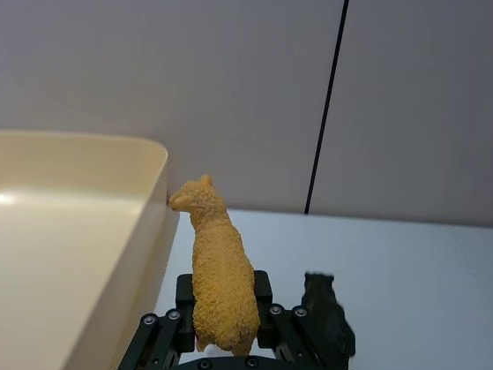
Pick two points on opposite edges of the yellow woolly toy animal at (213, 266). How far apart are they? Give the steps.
True size ≈ 2.6 cm
Opposite edges: (193, 271), (248, 260)
Apparent size = √((248 - 193)² + (271 - 260)²) = 56 px
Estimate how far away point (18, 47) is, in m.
0.346
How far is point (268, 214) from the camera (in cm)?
41.0
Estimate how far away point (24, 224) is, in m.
0.374
